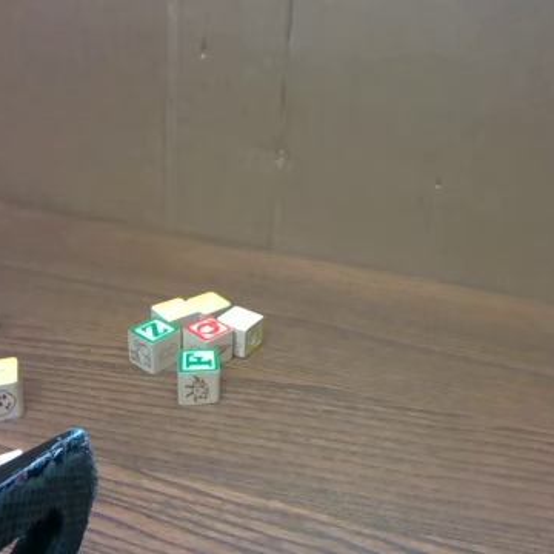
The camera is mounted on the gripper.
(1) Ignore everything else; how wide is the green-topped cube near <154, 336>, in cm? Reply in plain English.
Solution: The estimated width of the green-topped cube near <154, 336> is 4.0 cm.
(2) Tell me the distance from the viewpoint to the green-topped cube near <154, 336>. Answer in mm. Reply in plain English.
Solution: Along the camera's viewing axis, the green-topped cube near <154, 336> is 402 mm out.
